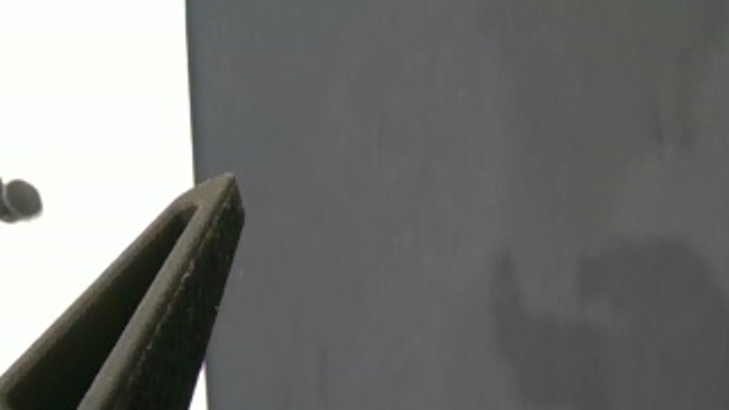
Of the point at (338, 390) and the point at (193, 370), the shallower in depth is the point at (193, 370).
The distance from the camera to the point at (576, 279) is 0.392 metres.
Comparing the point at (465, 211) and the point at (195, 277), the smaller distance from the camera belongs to the point at (195, 277).
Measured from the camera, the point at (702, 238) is 0.367 metres away.
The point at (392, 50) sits 0.430 metres from the camera.
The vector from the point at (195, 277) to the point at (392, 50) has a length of 0.341 metres.
